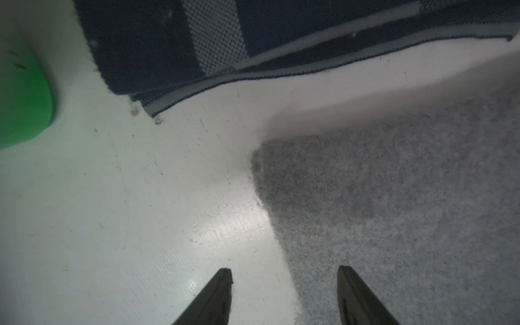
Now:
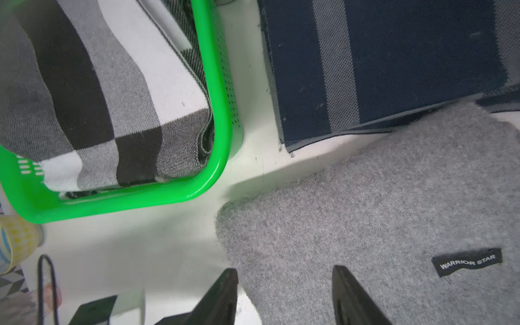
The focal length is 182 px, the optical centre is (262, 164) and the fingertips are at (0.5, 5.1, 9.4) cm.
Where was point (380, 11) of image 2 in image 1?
out of view
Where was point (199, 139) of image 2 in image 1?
out of view
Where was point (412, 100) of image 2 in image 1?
[325, 8]
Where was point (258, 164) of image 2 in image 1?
[103, 140]
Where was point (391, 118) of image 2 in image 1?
[303, 47]
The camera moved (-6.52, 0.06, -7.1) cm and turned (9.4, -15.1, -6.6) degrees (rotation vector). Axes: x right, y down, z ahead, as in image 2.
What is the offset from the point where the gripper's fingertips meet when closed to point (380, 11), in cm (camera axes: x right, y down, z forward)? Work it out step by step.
In image 1: out of view, so can't triangulate
Depth by eye ~ 16.7 cm
Right of the camera ~ 10.8 cm
Down from the camera ~ -13.2 cm
Offset = (right, down, depth) - fingertips = (10.8, -13.2, 16.7) - (0.5, 5.1, 9.4) = (10.3, -18.3, 7.3) cm
Would closing now pinch that exact spot? no
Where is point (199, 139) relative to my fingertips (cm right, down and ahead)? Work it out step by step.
In image 1: out of view, so can't triangulate
Depth by eye ~ 17.5 cm
Right of the camera = (x - centre x) * depth / focal length = (199 - 262) * 17.5 / 182 = -6.1 cm
Down from the camera = (y - centre y) * depth / focal length = (139 - 164) * 17.5 / 182 = -2.4 cm
Offset = (right, down, depth) - fingertips = (-6.1, -2.4, 17.5) - (0.5, 5.1, 9.4) = (-6.6, -7.5, 8.1) cm
Would closing now pinch that exact spot? no
